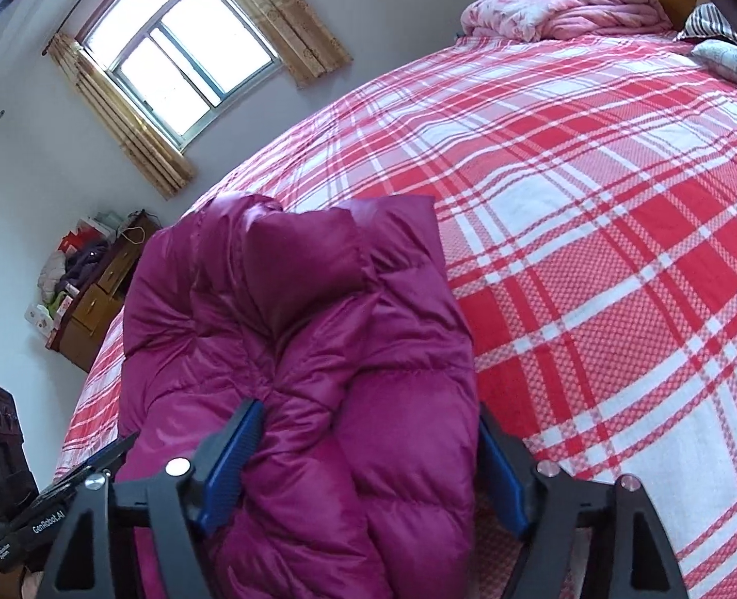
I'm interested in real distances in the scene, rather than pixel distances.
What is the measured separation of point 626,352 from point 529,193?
11.7cm

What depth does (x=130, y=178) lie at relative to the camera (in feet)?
5.835

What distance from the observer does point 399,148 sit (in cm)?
31.7

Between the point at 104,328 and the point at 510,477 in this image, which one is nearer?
the point at 510,477

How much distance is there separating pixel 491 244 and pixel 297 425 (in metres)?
0.133

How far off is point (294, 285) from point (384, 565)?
0.105 metres

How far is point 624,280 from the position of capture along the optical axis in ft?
0.345

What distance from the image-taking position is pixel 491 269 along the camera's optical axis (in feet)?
0.495

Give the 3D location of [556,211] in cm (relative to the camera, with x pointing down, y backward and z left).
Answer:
(-5.1, -15.0, -10.5)

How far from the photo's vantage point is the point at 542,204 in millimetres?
159

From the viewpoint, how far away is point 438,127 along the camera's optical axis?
1.004 ft

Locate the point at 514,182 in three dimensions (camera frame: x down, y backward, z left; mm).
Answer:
(-78, -184, -96)

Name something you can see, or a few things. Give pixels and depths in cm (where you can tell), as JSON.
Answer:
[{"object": "wooden dresser", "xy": [91, 300], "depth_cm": 136.1}, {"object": "curtained window", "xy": [189, 57]}, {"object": "red plaid bed", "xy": [602, 238], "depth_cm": 12.5}]

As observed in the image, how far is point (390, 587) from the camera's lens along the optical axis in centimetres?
6.6

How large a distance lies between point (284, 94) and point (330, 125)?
1384 millimetres

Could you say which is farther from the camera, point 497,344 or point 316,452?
point 497,344

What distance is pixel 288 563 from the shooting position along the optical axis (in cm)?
6.8

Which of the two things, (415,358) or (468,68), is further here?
(468,68)
